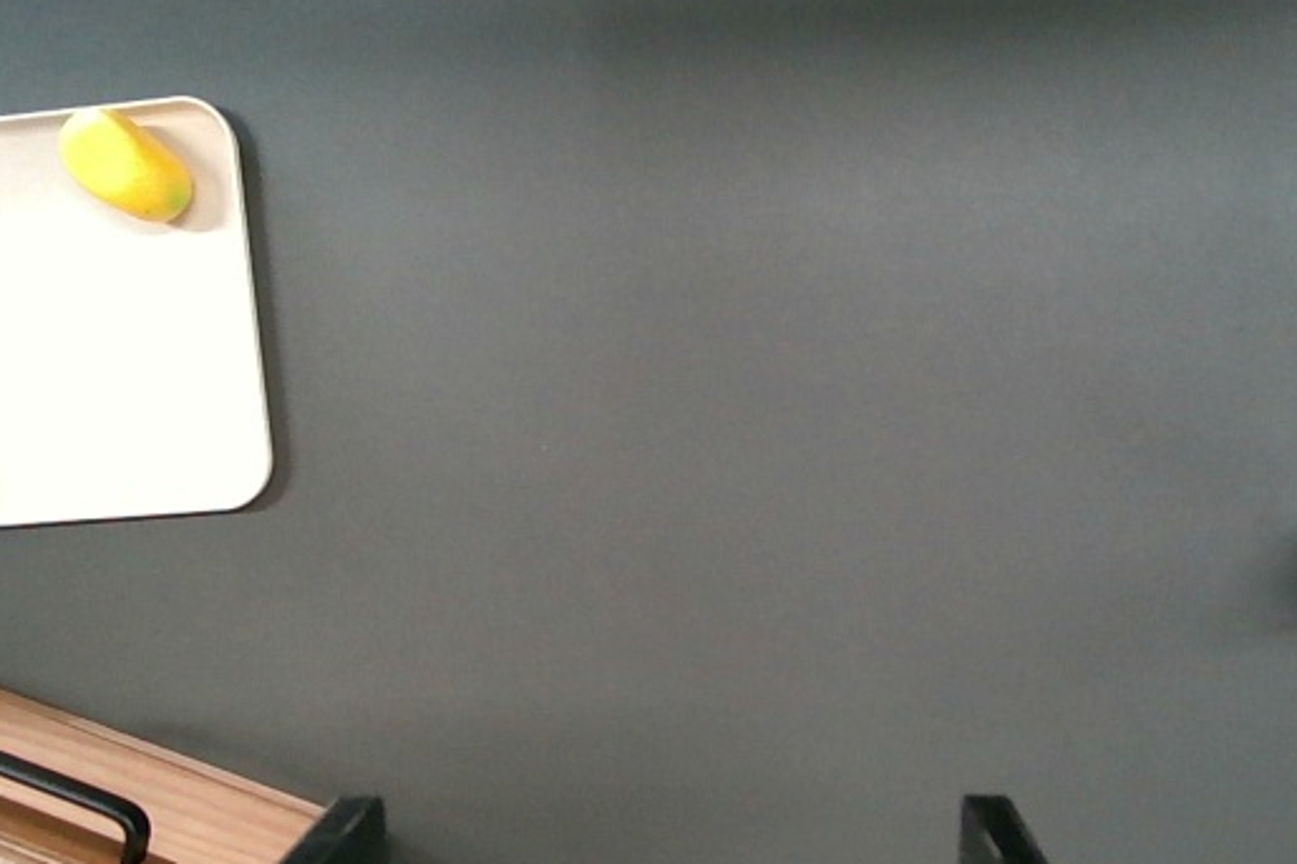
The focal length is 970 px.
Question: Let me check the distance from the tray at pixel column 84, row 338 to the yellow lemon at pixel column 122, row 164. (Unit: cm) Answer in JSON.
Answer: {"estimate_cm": 12.8}

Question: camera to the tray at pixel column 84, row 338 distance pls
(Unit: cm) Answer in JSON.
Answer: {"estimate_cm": 64.0}

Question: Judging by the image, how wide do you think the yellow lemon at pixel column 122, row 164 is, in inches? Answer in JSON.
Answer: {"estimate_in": 1.9}

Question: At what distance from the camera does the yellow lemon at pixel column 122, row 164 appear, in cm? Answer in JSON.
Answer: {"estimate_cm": 58.4}

